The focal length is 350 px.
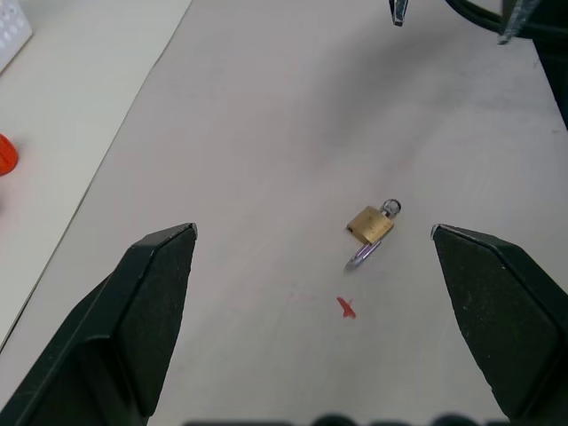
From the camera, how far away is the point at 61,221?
0.273m

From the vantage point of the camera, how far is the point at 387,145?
27.9cm

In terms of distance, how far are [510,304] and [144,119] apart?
329 millimetres

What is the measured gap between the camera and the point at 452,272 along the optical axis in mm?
93

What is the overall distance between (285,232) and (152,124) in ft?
0.565

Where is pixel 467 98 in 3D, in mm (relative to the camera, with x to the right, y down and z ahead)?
(159, -100, 300)

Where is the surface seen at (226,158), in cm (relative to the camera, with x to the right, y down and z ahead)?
(-4.6, -4.6, 28.9)

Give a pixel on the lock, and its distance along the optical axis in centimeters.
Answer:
(370, 223), 23.9 centimeters

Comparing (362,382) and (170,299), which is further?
(362,382)

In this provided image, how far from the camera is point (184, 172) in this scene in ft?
0.939

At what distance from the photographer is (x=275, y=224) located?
0.251 meters

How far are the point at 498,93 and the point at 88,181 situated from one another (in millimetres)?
358

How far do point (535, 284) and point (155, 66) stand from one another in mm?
394

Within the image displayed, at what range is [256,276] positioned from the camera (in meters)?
0.232

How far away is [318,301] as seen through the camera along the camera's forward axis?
0.220 metres

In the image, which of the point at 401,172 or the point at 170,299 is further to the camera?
the point at 401,172

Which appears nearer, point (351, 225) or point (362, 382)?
point (362, 382)

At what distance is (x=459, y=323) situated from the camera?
0.089 metres
